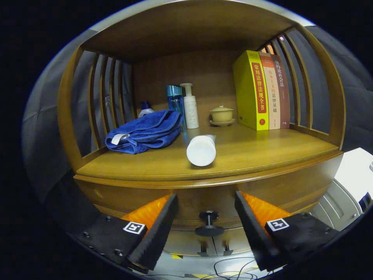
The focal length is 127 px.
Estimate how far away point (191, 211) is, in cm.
14.6
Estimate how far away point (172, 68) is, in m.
0.395
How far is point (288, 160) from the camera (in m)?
0.147
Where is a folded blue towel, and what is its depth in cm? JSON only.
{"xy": [145, 132], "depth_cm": 23.5}
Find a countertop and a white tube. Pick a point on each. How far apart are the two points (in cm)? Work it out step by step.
Countertop: pixel (264, 151), depth ≈ 18.5 cm
White tube: pixel (202, 150), depth ≈ 15.4 cm
Offset across the image ≈ 9.7 cm
Depth offset = 18.5 − 15.4 = 3.1 cm
Total distance = √(offset across the image² + depth offset²) = √(9.7² + 3.1²) = 10.2 cm
